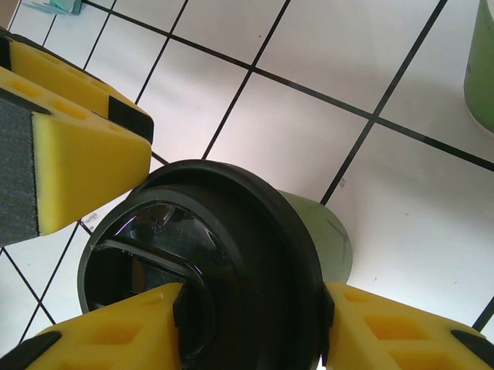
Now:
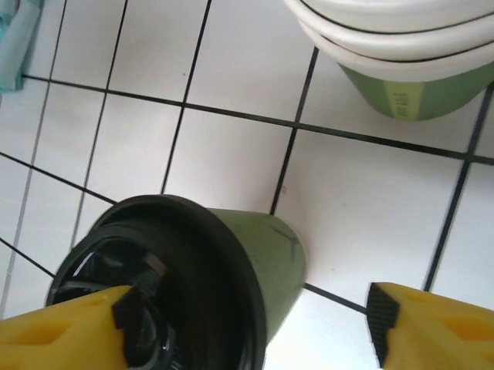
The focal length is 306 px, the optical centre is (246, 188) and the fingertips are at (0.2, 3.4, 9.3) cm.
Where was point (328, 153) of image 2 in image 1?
[402, 156]
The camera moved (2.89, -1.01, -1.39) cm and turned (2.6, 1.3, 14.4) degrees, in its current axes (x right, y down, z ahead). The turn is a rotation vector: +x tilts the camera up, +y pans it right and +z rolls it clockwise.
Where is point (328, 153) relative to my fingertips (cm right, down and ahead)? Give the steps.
Match in image 1: (402, 156)
Lens distortion: small
With the camera's turn undone = (402, 156) rotated by (-2.6, -1.3, -14.4) degrees = (382, 134)
Disparity in x = 382 - 328 = 54 px
Pixels from centre = 382 - 246 = 136 px
Depth = (focal length · move right - pixels from centre · move ahead) / disparity = (306 · 2.89 - 136 · (-1.39)) / 54 = (884.34 - (-189.04)) / 54 = 1073.38 / 54 = 19.9 cm
Right of the camera = (x - centre x) · depth / focal length = (328 - 246) · 19.9 / 306 = 5.3 cm
Down from the camera = (y - centre y) · depth / focal length = (153 - 188) · 19.9 / 306 = -2.3 cm
Offset = (right, down, depth) - fingertips = (5.3, -2.3, 19.9) - (0.2, 3.4, 9.3) = (5.1, -5.7, 10.6) cm
Would the fingertips close on that exact spot? no
